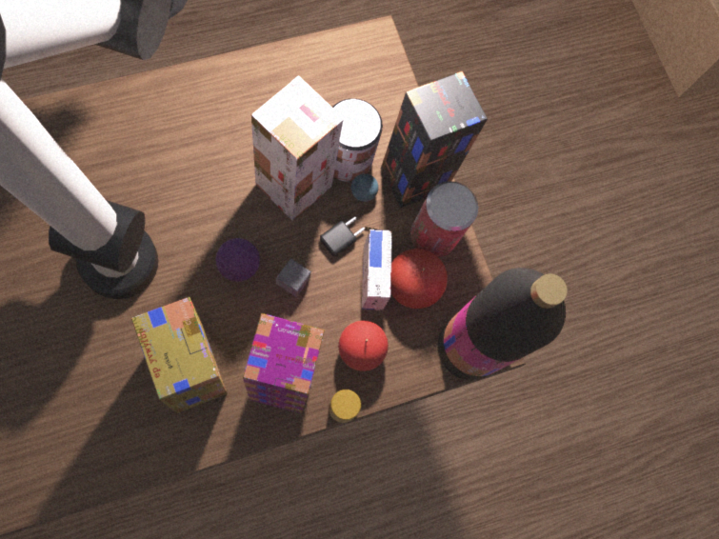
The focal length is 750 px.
For this image, determine the depth of the ball at <365, 187>.
~101.2 cm
For this image, determine the depth of the point at <585, 144>.
~218.6 cm
For this image, determine the depth of the point at <478, 390>.
~194.8 cm
For this image, determine the depth of the box at <282, 363>.
~76.5 cm
For this image, determine the depth of the plug at <339, 237>.
~100.9 cm
